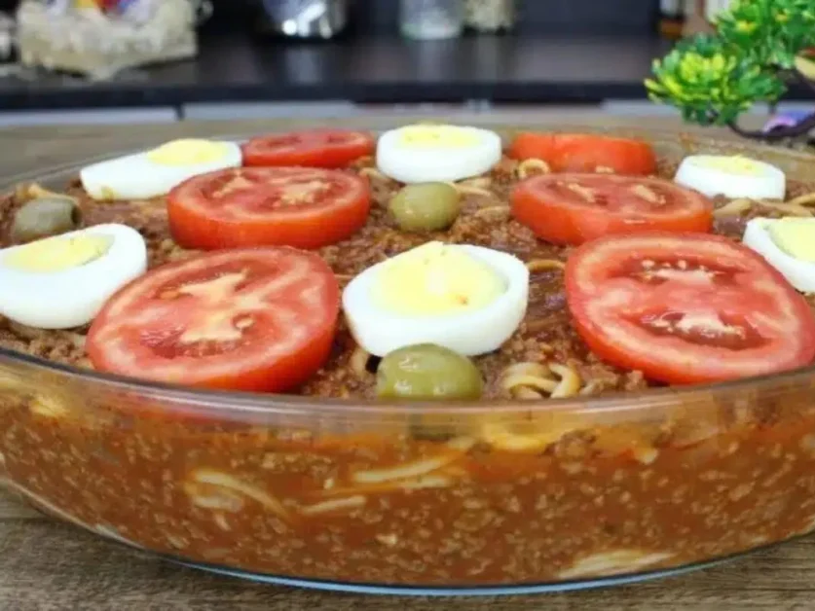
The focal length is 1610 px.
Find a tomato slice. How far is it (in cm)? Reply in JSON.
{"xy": [687, 308], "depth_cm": 39.8}
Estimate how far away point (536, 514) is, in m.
0.365
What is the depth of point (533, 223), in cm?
49.6
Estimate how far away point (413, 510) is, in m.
0.364
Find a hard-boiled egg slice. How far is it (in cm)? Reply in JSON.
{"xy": [438, 299], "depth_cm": 39.8}
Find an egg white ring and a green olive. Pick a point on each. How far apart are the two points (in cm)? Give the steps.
Egg white ring: at (441, 326), depth ≈ 38.7 cm
Green olive: at (427, 375), depth ≈ 36.8 cm
Gap in the image plane ≈ 1.1 cm
Depth gap = 38.7 - 36.8 = 1.9 cm
Straight-line distance = √(gap in the image plane² + depth gap²) = √(1.1² + 1.9²) = 2.2 cm
